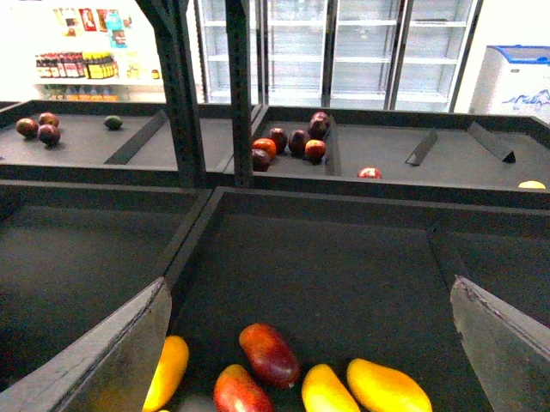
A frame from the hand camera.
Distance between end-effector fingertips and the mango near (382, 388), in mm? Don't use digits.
four hundred forty-two millimetres
